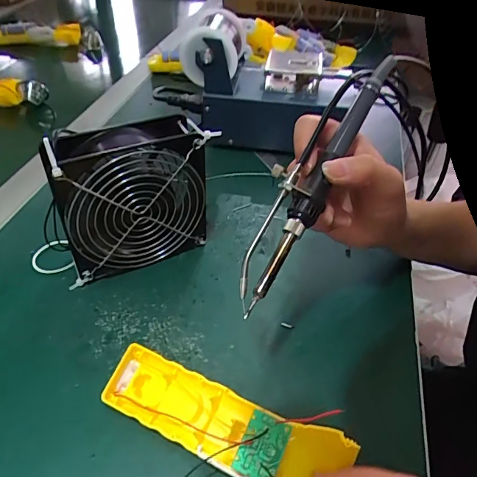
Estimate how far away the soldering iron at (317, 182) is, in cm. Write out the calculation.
Opposite edges: (383, 59), (249, 315)
True span parallel to the image plane ≈ 18.9 cm
Apparent span = √((383 - 249)² + (315 - 59)²) = 289 px
Focal length ≈ 420 px
Distance = focal length × true span / apparent span = 420 × 18.9 / 289 = 27.5 cm
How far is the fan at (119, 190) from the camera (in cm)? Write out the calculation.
Opposite edges: (45, 173), (221, 132)
True span parallel to the image plane ≈ 15.5 cm
Apparent span = √((221 - 45)² + (173 - 132)²) = 181 px
Distance = focal length × true span / apparent span = 420 × 15.5 / 181 = 36.0 cm
